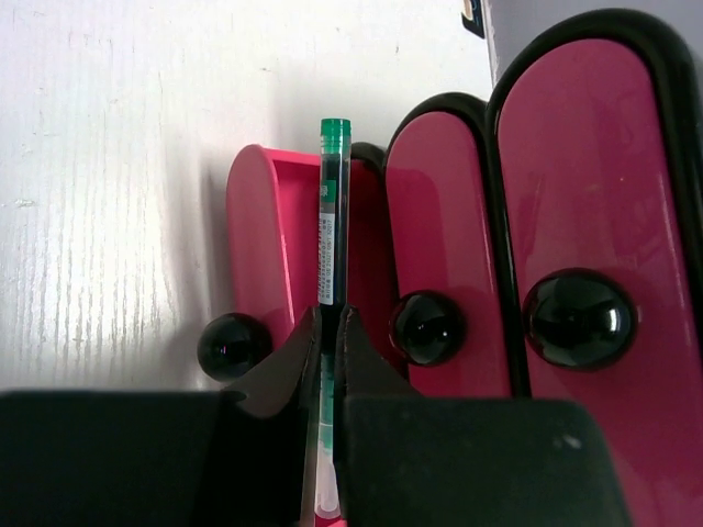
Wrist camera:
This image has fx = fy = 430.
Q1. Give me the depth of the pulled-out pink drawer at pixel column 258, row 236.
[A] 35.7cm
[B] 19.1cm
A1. B

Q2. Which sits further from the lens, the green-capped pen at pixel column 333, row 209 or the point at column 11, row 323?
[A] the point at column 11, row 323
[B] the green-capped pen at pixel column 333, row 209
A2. A

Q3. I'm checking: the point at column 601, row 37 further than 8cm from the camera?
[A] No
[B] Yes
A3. B

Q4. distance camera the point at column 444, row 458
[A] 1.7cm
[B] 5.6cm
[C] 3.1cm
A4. C

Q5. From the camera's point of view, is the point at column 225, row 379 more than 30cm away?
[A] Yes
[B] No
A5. B

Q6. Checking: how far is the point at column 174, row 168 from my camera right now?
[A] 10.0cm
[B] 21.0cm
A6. B

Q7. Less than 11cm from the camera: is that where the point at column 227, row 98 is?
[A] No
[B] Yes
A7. A

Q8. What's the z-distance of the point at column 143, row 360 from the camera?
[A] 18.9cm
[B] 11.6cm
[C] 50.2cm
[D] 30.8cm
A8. A

